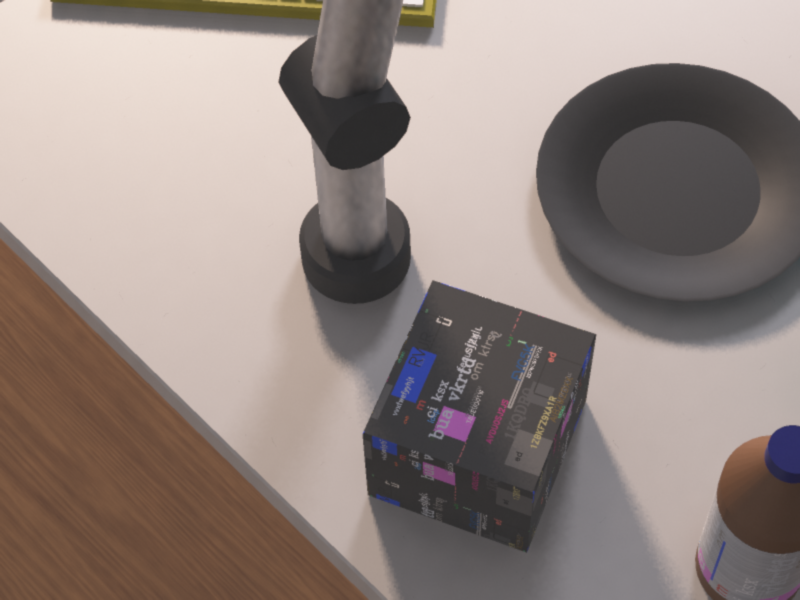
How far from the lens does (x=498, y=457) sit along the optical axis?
1066mm

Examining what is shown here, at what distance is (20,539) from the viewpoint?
82.27 inches

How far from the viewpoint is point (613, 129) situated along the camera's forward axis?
1.294m

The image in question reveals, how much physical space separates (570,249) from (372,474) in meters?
0.228

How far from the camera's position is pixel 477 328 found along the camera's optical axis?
1.112 meters

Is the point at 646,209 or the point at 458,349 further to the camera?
the point at 646,209

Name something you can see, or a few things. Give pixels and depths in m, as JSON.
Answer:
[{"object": "plate", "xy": [675, 181], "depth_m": 1.273}]

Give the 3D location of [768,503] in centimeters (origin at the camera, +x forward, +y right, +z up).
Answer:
(99.7, 20.9, -11.6)

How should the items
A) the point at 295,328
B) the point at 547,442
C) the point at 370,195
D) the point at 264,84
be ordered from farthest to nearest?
the point at 264,84 → the point at 295,328 → the point at 370,195 → the point at 547,442

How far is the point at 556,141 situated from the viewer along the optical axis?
1.280 m

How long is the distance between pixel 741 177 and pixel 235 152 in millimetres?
371

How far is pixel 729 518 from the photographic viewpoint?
1020 millimetres

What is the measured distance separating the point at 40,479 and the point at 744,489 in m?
1.293

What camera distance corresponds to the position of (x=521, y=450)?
1068mm

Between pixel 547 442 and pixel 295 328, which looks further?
pixel 295 328

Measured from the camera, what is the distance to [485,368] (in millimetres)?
1097

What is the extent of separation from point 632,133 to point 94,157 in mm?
398

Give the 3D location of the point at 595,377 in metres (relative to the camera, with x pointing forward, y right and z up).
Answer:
(1.197, 0.133, -0.053)
